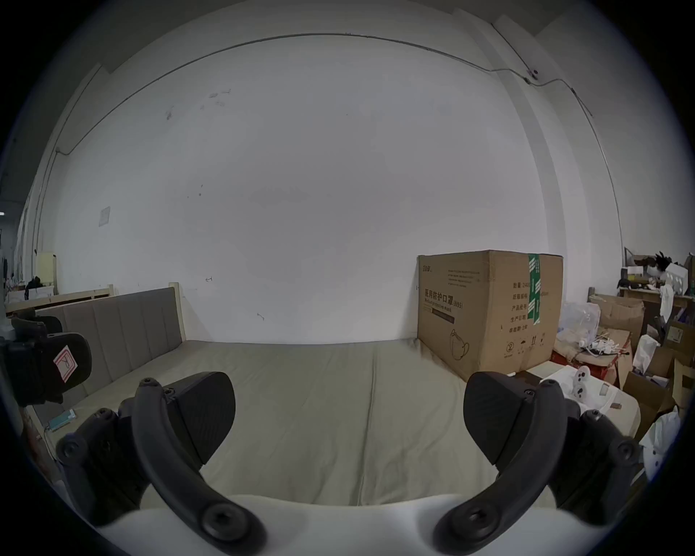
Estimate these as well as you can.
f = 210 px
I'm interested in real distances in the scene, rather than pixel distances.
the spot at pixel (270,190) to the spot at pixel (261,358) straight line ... 90.7 cm
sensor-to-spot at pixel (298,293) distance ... 111.5 cm
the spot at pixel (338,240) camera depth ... 111.6 cm
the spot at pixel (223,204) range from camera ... 103.9 cm
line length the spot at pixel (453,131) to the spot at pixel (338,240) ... 117.2 cm
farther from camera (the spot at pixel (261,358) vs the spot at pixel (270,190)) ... The spot at pixel (270,190)
